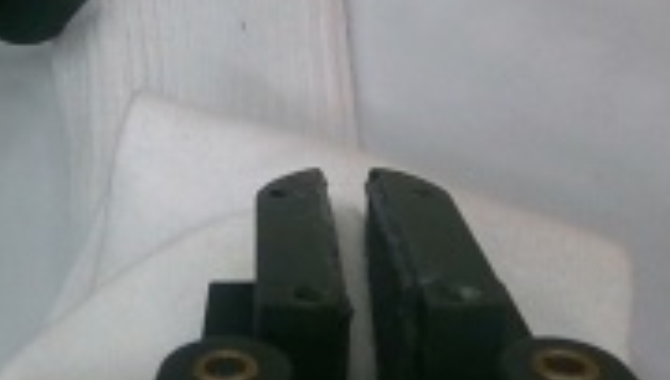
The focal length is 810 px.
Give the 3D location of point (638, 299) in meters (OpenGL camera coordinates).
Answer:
(0.052, -0.019, -0.143)

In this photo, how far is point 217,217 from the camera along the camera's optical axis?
0.12m

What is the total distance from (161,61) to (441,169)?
0.07 metres

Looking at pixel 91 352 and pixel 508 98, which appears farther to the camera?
pixel 508 98

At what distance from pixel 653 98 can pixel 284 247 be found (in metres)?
0.10

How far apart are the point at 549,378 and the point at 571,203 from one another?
0.280 feet

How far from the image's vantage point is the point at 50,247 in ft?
0.56

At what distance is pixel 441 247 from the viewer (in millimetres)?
87

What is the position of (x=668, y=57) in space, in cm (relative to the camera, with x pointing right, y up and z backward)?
(6.2, 2.5, -15.7)

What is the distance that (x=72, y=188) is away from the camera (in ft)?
0.57

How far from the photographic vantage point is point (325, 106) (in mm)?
168

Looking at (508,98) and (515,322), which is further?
(508,98)

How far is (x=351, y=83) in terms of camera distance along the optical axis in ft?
0.55

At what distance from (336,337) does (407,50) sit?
10.2 centimetres

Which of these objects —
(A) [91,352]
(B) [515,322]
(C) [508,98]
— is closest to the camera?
(B) [515,322]

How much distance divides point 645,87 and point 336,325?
0.337 feet

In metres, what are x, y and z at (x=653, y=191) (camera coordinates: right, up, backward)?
(0.057, 0.000, -0.149)

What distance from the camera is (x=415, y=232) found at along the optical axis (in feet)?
0.30

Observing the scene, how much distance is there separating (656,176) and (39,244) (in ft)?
0.41

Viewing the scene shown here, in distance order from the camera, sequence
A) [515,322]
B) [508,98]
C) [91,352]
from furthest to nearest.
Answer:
[508,98] > [91,352] > [515,322]

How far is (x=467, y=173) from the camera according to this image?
0.16m

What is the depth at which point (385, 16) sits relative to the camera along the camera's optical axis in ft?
0.57
